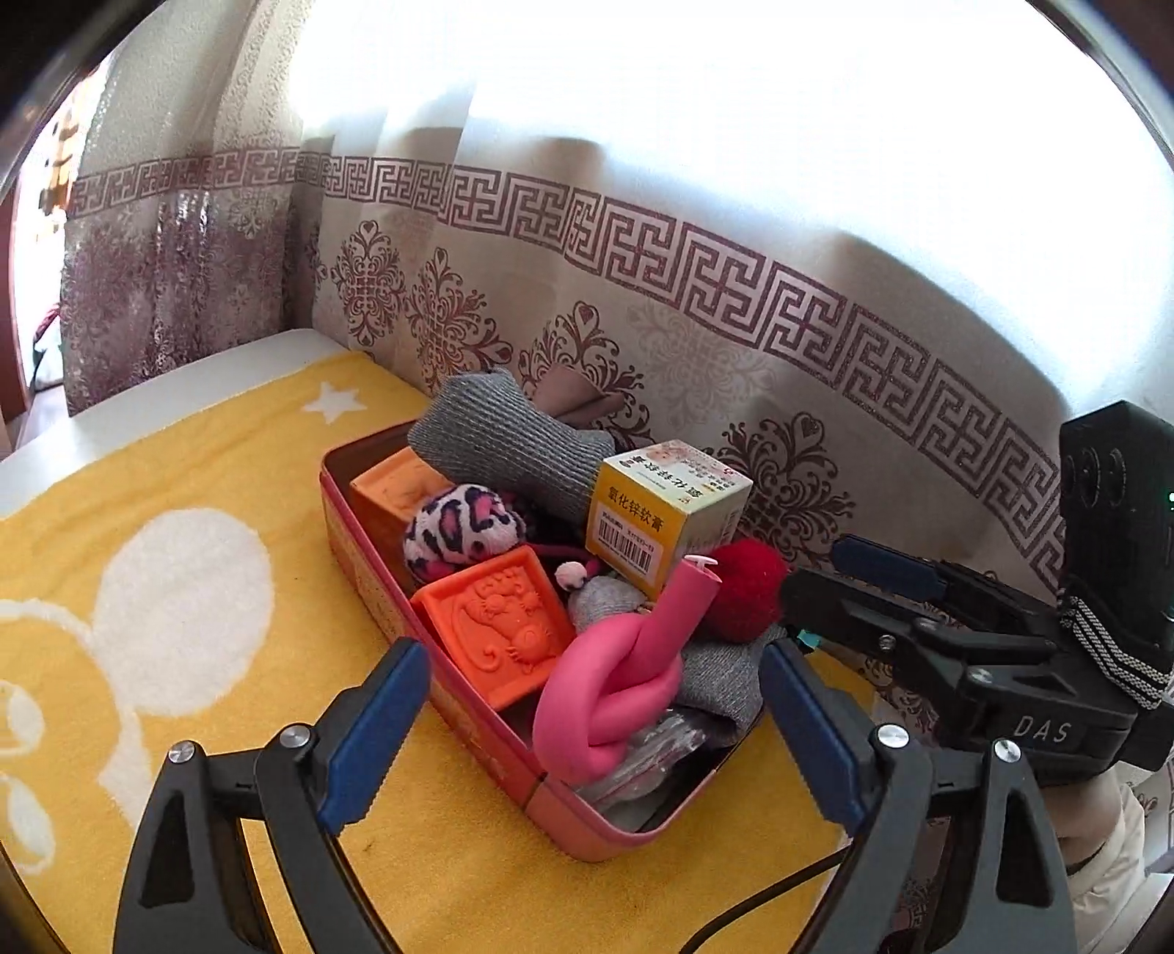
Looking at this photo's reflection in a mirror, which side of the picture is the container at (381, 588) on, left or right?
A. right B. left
A

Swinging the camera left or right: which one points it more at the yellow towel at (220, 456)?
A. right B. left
B

